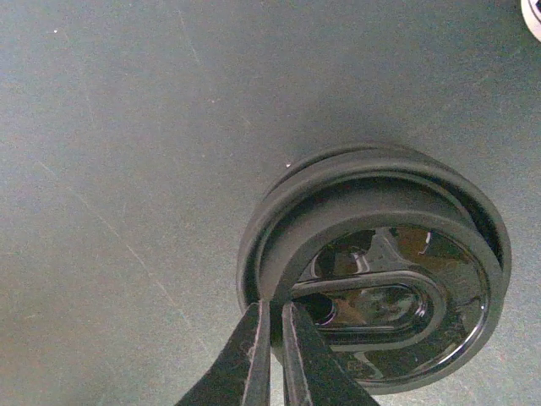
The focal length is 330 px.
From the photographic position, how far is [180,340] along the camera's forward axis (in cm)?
20.3

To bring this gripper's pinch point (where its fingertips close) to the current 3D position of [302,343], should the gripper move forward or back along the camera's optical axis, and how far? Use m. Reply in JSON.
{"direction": "back", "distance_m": 0.026}

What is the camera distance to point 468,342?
102 mm

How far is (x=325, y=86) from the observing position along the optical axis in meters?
0.17

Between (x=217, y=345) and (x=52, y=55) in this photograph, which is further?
(x=52, y=55)

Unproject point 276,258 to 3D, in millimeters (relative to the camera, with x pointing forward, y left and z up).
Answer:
(94, -3, -15)

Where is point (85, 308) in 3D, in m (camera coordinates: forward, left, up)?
(0.227, 0.125, -0.072)

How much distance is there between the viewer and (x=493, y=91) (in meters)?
0.15

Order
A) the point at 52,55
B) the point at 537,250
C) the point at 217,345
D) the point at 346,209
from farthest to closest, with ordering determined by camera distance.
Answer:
1. the point at 52,55
2. the point at 217,345
3. the point at 537,250
4. the point at 346,209

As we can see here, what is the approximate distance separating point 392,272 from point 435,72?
11.1 cm

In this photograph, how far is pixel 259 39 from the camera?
18.2 centimetres

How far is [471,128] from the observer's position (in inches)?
5.94

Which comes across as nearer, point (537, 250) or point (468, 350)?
point (468, 350)

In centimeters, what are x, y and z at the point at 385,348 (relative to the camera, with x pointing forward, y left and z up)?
(10.3, -3.7, -4.5)

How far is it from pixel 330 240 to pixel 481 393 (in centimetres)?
13.1

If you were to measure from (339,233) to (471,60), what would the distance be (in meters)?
0.12

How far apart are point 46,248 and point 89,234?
4.2 cm

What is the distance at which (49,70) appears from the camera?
0.762 ft

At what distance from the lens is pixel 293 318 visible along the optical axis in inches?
3.16

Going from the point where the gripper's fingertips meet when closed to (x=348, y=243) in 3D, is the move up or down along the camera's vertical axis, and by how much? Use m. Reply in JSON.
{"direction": "up", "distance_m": 0.022}

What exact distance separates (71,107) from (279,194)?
20.0 centimetres

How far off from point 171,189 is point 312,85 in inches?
4.03

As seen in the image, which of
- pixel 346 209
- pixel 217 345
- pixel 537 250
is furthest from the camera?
pixel 217 345

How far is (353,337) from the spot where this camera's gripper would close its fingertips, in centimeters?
2.7

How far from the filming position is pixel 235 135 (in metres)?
0.19

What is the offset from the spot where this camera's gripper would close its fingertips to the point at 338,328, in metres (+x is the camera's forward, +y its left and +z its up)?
(0.008, -0.020, -0.006)

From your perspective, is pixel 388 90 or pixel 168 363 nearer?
pixel 388 90
